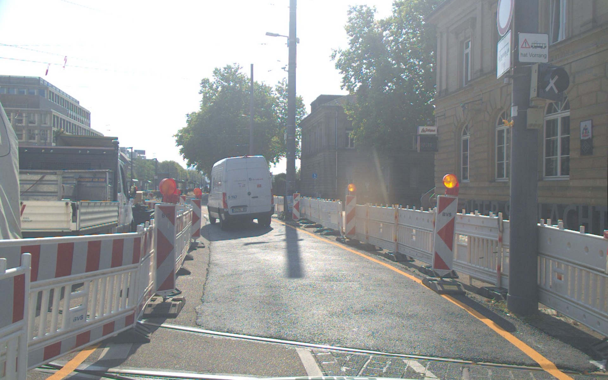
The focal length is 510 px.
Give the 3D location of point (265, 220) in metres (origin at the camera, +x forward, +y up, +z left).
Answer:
(19.75, -1.23, 1.67)

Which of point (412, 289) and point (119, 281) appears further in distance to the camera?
point (412, 289)

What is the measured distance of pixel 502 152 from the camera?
21.2 meters

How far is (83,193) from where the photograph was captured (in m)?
9.82

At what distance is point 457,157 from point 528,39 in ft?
64.5

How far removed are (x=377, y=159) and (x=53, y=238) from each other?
49.3 metres

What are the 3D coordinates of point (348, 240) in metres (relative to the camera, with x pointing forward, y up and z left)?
(13.85, -1.37, -1.06)

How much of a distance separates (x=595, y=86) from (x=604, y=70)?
0.54m

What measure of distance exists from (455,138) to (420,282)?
18926 mm

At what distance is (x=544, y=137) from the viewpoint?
18035mm

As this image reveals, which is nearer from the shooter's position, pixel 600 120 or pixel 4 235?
pixel 4 235

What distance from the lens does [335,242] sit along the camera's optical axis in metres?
13.3

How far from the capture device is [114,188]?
34.5 feet

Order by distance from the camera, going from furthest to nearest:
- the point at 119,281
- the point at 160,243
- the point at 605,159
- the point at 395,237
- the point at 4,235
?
the point at 605,159 > the point at 395,237 > the point at 160,243 > the point at 4,235 > the point at 119,281

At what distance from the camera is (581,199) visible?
52.0ft

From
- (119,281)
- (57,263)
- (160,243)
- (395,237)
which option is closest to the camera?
(57,263)

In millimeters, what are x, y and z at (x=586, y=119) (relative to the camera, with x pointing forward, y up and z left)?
(15547, 1958, -8436)

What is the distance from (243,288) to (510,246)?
3.82m

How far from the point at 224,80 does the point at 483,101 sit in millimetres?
56372

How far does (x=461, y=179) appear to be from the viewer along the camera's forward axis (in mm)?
25226

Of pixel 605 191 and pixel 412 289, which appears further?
pixel 605 191

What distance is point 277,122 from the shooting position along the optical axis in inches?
2737

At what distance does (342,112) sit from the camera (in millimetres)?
54620
